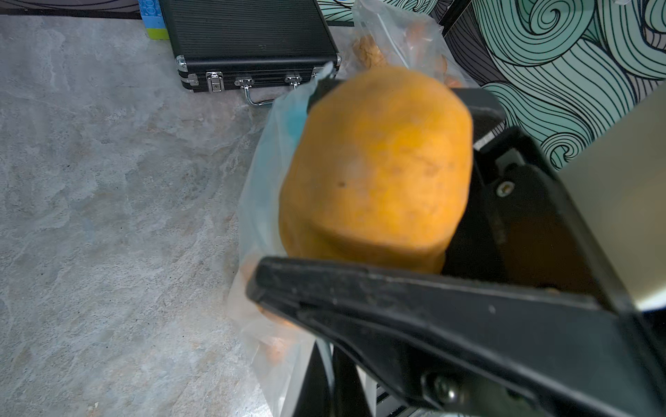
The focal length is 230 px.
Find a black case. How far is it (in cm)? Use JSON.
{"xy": [260, 41], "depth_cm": 41.8}
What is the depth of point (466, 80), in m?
0.66
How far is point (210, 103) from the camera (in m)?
0.42
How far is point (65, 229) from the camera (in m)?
0.31
